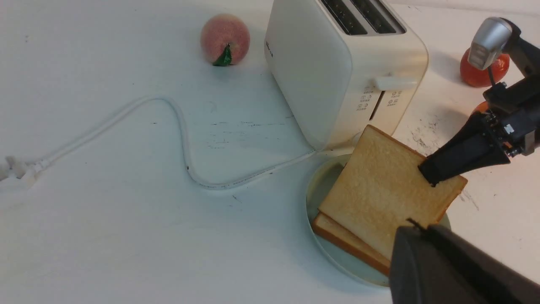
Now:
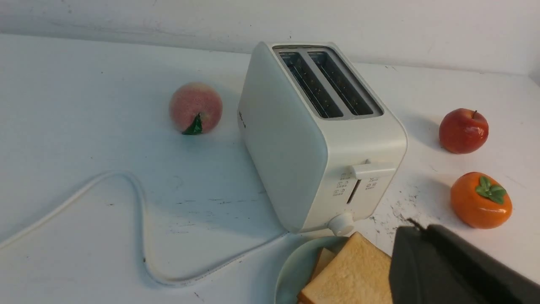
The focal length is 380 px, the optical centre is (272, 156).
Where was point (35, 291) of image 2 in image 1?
[96, 189]
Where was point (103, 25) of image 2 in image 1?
out of view
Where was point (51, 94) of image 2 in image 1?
[91, 29]
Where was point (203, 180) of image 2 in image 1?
[234, 105]
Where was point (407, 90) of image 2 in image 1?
[429, 29]
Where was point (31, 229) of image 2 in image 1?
[87, 141]
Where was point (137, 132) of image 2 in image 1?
[172, 63]
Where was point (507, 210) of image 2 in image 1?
hidden
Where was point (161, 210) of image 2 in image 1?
[198, 129]
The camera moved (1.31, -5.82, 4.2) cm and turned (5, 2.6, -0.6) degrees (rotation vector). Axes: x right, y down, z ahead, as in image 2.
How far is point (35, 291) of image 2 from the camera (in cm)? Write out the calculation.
Same point in image 1: (96, 189)
Lens distortion: small
With the camera's turn undone = (96, 189) rotated by (-5, -2.6, 0.6) degrees = (72, 222)
Parallax in y = 222 - 291 = -69 px
Pixels from centre = 222 - 156 = 66 px
Depth = (focal length * move down - pixels from centre * move ahead) / parallax = (380 * (-5.82) - 66 * 4.2) / (-69) = (-2211.6 - 277.2) / (-69) = -2488.8 / (-69) = 36.1 cm
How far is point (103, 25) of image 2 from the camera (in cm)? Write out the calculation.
Same point in image 1: out of view, so can't triangulate
Depth ~ 67.4 cm
